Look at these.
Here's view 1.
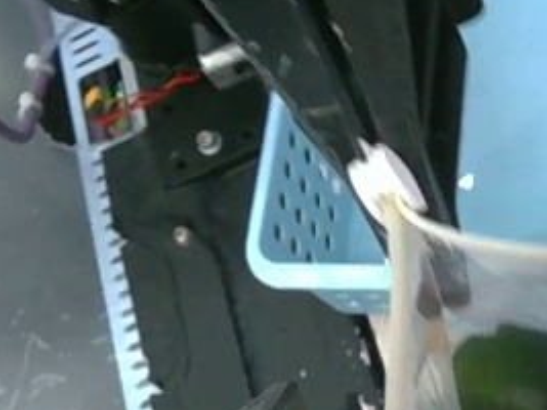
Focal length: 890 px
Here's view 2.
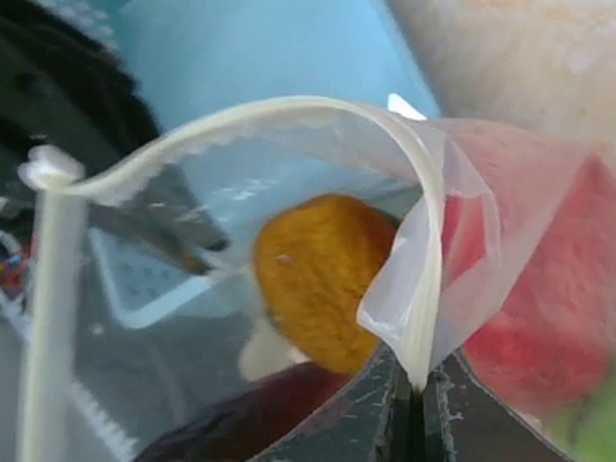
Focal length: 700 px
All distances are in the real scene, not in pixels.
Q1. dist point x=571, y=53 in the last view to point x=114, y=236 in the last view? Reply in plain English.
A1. Somewhere around 27.0 cm.

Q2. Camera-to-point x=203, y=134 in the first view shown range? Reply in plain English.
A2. Depth: 50.4 cm.

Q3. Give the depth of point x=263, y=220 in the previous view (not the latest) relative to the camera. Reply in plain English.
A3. I'd estimate 37.8 cm.

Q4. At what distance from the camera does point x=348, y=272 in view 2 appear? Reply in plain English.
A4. 23.8 cm, roughly.

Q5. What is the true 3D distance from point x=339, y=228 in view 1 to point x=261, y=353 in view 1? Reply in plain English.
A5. ~7.3 cm

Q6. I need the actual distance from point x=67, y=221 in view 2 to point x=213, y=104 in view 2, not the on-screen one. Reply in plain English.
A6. approx 28.1 cm

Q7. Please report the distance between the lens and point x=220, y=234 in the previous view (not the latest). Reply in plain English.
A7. 48.4 cm or so.

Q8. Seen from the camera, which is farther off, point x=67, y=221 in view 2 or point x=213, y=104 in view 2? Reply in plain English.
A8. Point x=213, y=104 in view 2 is further away.

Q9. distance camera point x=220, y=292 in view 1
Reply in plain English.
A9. It's roughly 46.9 cm from the lens.

